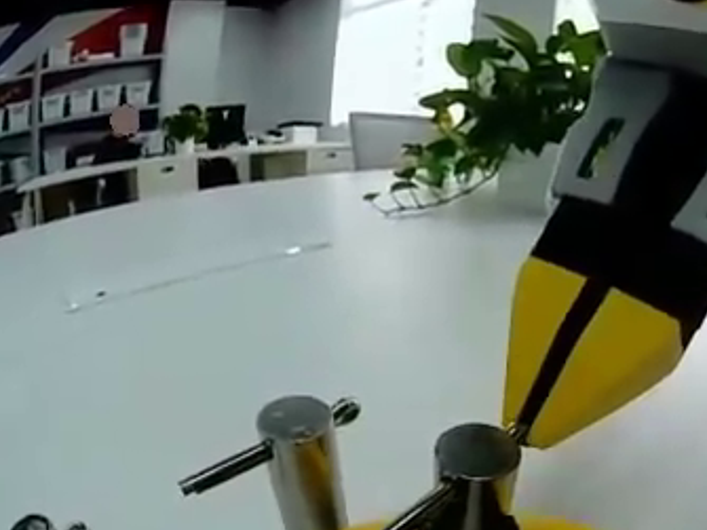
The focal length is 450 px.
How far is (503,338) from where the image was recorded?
0.28 metres

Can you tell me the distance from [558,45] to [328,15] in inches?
180.85

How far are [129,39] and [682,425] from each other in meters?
5.82

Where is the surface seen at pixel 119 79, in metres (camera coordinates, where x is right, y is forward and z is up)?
(-2.860, 4.434, 2.201)

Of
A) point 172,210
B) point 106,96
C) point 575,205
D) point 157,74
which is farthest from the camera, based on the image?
point 157,74

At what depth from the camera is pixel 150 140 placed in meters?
3.50

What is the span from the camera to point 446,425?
19.7 cm

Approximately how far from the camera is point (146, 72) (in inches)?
182.07

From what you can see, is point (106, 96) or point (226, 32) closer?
point (106, 96)

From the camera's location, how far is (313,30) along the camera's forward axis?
476.1 cm

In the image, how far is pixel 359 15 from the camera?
4.12 meters

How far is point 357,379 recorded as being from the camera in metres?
0.24

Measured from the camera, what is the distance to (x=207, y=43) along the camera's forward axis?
505.4 centimetres

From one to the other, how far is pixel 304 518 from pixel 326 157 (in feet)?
11.32

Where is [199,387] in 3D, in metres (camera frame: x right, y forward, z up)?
(-0.088, 0.233, -0.064)

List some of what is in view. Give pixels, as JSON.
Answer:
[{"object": "cotter pin", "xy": [404, 522]}]

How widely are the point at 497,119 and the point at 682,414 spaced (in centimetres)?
59.0

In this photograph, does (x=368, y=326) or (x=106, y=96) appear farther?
(x=106, y=96)
